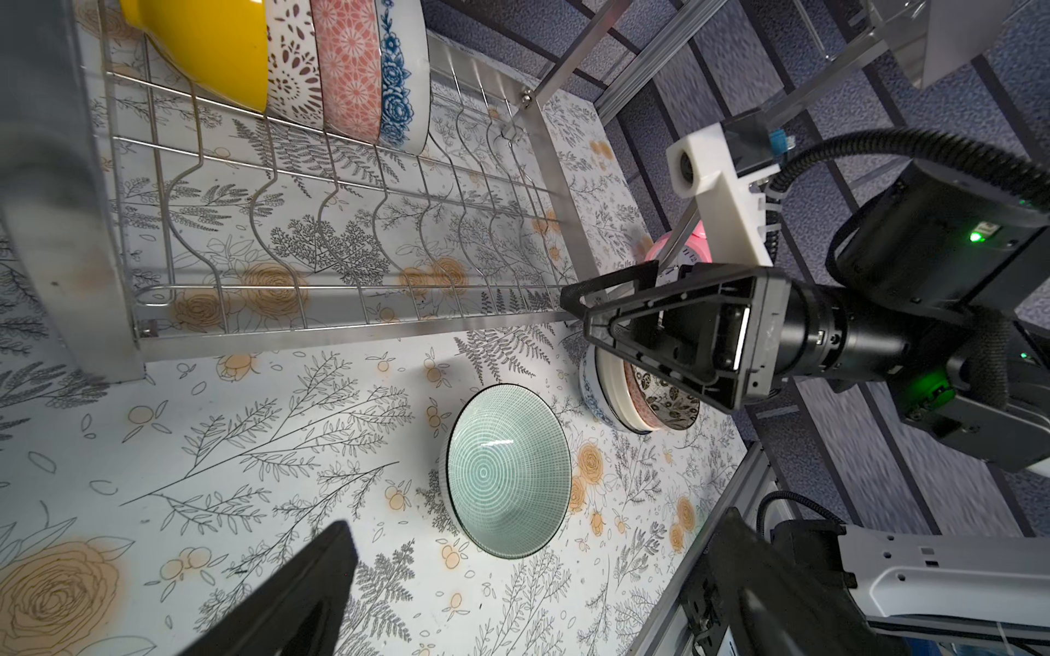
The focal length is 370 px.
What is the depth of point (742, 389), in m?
0.171
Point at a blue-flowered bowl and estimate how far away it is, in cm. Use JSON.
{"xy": [396, 84], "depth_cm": 26.0}
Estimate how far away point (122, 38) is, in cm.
25.2
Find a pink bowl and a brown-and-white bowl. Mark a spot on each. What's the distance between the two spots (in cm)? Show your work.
Pink bowl: at (346, 69), depth ≈ 23.7 cm
Brown-and-white bowl: at (292, 63), depth ≈ 22.0 cm
Gap across the image ≈ 2.5 cm
Depth gap = 23.7 − 22.0 = 1.7 cm
Distance = √(gap across the image² + depth gap²) = √(2.5² + 1.7²) = 3.0 cm
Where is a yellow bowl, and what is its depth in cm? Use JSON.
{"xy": [211, 51], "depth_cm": 20.5}
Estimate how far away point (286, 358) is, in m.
0.249
